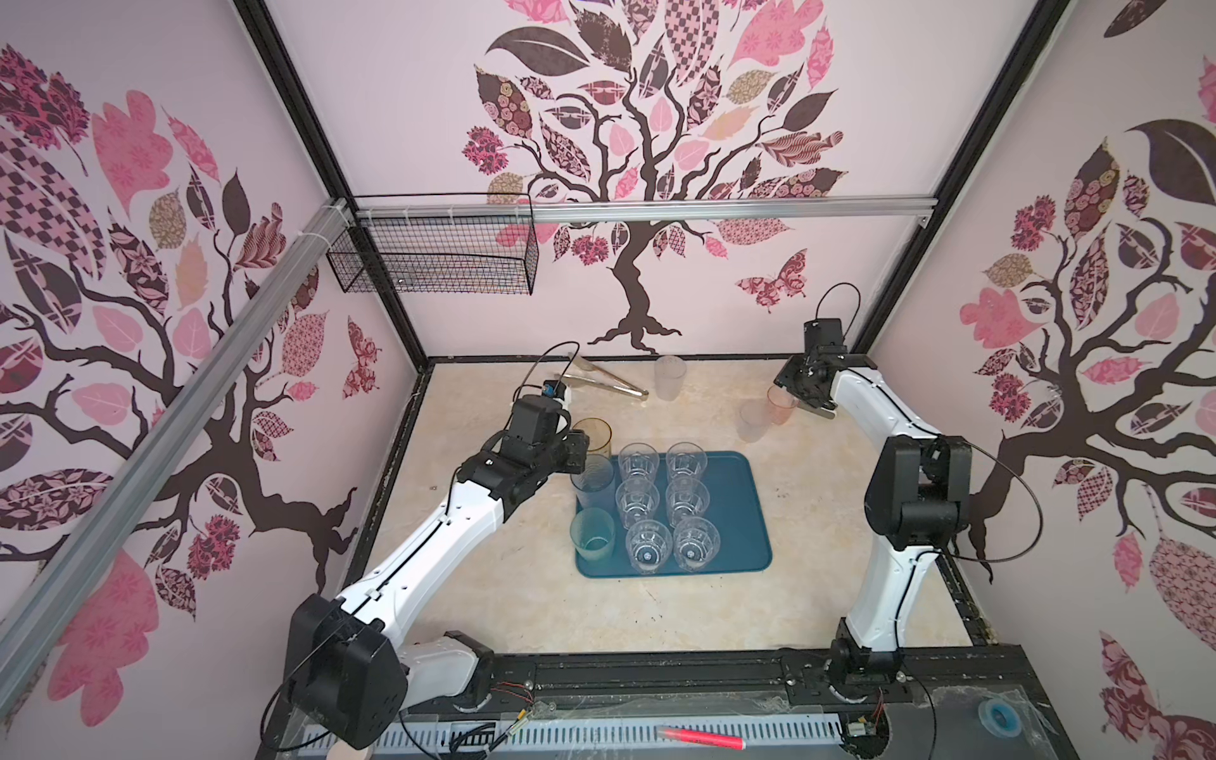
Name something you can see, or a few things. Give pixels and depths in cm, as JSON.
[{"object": "clear tumbler glass", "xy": [684, 498], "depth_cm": 94.2}, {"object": "clear glass near pink", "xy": [639, 461], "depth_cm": 100.8}, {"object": "grey blue plastic cup", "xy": [592, 489], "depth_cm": 92.6}, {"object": "clear glass", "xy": [696, 541], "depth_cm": 89.8}, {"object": "green plastic cup", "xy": [592, 529], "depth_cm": 86.8}, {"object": "clear glass back tall", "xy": [670, 370], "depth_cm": 112.3}]
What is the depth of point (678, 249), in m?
1.050
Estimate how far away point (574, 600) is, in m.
0.848
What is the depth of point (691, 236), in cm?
102.1
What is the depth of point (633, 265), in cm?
107.8
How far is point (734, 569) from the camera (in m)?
0.861
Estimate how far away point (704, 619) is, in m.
0.826
